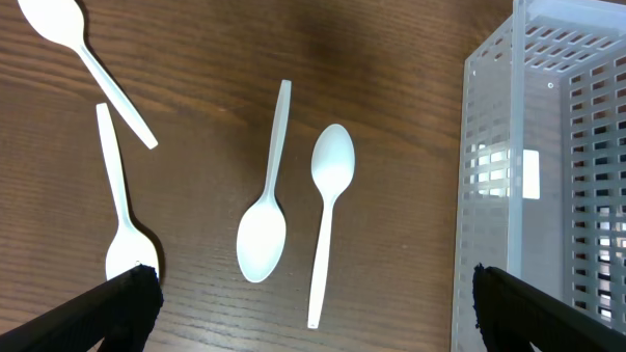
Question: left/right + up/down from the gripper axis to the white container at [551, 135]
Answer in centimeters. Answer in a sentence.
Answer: The in-plane displacement from the gripper axis to the white container at [551, 135] amounts to 22.8 centimeters to the right and 4.2 centimeters down.

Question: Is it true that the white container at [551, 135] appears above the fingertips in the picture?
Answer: Yes.

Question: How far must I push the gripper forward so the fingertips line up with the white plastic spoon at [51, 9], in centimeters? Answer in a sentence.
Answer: The along-axis distance from the fingertips to the white plastic spoon at [51, 9] works out to 23.2 centimeters.

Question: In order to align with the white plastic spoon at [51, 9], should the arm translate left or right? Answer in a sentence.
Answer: To grasp the white plastic spoon at [51, 9], the jaws have to slide left.

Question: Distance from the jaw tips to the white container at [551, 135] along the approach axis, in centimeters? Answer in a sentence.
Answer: To be level with the white container at [551, 135], the gripper must still advance 23.0 centimeters.

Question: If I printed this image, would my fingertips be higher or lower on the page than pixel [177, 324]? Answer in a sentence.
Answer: In the image, the fingertips appear higher than pixel [177, 324].

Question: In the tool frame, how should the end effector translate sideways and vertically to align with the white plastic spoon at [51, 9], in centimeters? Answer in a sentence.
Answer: The in-plane displacement from the gripper axis to the white plastic spoon at [51, 9] amounts to 21.5 centimeters to the left and 6.7 centimeters up.

